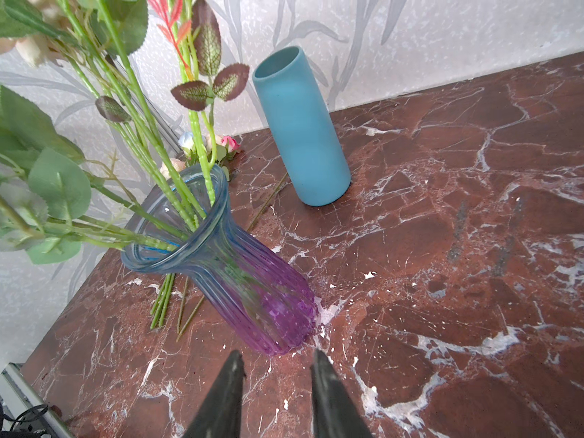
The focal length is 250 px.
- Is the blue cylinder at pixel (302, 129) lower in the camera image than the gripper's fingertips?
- No.
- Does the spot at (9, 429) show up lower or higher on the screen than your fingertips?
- In the photo, the spot at (9, 429) appears lower than the fingertips.
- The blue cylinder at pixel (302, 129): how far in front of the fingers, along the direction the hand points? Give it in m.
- 0.288 m forward.
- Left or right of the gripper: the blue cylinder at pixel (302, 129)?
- For the blue cylinder at pixel (302, 129), it's right.
